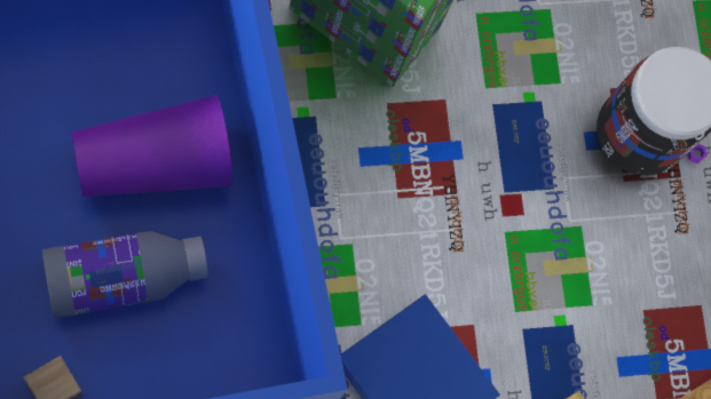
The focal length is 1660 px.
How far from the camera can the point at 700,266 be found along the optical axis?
1246 mm

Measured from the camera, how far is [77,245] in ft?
3.779

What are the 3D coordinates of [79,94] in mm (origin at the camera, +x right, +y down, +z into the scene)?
(-202, -77, 1219)

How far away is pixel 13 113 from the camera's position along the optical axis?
3.967 ft

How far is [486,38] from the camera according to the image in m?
1.272

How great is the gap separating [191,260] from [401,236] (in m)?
0.163

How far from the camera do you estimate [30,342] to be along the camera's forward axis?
3.833ft

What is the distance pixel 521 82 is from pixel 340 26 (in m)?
0.150

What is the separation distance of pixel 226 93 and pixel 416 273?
194 mm

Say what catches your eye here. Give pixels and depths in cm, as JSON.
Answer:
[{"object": "block", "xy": [53, 386], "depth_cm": 113.4}, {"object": "jar", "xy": [661, 110], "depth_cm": 116.4}]

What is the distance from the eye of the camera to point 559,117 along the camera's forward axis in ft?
4.145

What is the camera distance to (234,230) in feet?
3.960

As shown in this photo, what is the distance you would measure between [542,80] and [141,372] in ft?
1.231

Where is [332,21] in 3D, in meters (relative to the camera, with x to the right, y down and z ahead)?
(-0.017, -0.131, 1.222)

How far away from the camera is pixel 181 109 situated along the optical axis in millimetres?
1168
